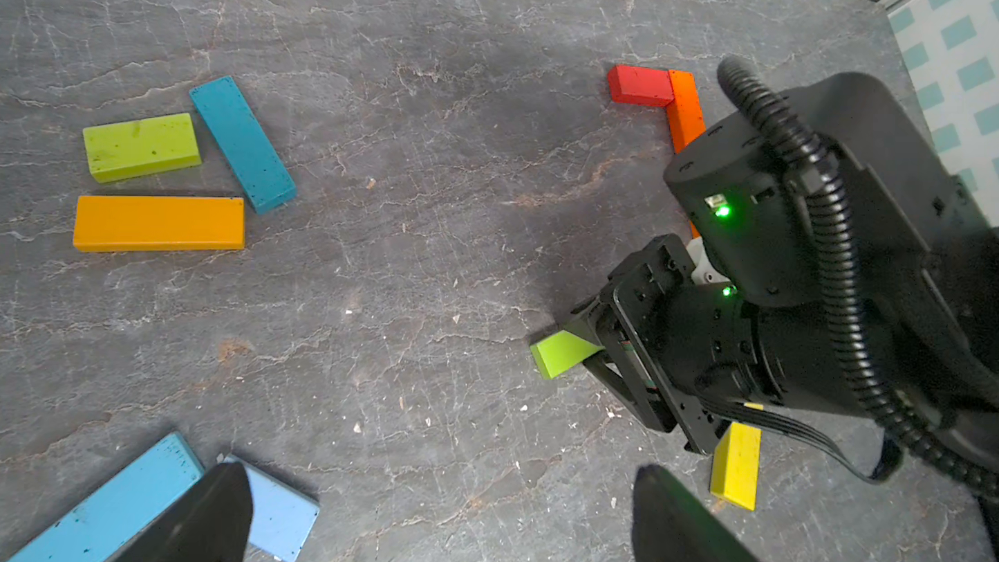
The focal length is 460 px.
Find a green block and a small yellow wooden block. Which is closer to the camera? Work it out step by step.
Green block: pixel (137, 147), depth ≈ 28.7 cm
Small yellow wooden block: pixel (737, 450), depth ≈ 35.3 cm
Depths: 28.7 < 35.3
Closer to the camera: green block
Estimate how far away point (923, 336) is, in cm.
14.0
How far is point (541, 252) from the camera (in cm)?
36.7
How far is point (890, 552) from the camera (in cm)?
38.4
